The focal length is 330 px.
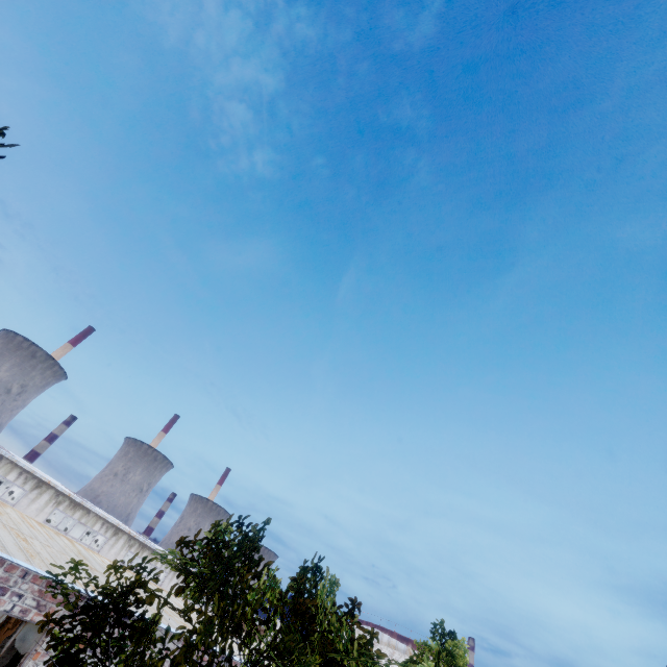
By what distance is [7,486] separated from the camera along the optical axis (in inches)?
1383

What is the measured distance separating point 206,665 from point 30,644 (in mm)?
19703

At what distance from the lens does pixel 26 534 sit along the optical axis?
9438mm

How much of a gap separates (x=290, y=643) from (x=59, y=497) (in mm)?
29962

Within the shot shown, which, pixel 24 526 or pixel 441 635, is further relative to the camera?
pixel 441 635

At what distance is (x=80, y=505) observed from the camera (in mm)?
26938

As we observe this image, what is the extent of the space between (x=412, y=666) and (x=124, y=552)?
3476cm

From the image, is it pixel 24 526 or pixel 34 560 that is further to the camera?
pixel 24 526

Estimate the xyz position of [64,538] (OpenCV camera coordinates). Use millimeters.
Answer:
(-9788, 7441, 12117)

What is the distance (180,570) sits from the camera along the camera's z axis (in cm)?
625

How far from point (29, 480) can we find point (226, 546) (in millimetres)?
26817

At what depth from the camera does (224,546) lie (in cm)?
727

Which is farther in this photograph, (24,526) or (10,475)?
(10,475)

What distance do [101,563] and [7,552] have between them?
21.4 ft

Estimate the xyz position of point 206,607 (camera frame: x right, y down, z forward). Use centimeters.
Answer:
(-212, 458, 558)

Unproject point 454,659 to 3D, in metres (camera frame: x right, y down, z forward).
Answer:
(6.18, 16.59, 16.98)

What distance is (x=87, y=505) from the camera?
2695cm

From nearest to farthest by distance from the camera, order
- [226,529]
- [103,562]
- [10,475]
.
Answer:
1. [226,529]
2. [103,562]
3. [10,475]

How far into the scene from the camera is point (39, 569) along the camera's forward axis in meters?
7.39

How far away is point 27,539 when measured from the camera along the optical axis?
9.02 meters

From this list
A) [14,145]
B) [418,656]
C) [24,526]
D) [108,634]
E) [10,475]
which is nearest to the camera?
[14,145]

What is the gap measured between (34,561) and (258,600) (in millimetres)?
6107

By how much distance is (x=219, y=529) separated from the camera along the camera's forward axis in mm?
7645
